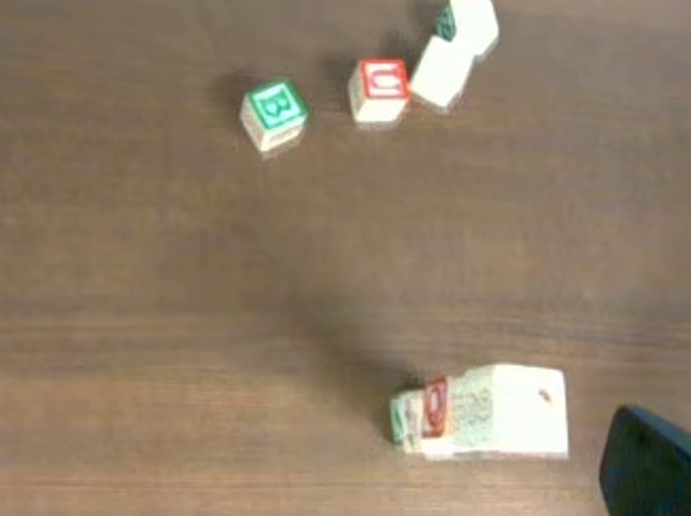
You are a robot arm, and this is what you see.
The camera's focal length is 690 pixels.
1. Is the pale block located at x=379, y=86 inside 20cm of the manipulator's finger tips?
nope
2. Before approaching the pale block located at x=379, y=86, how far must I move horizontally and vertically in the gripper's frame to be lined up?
7.2cm right; 5.7cm down
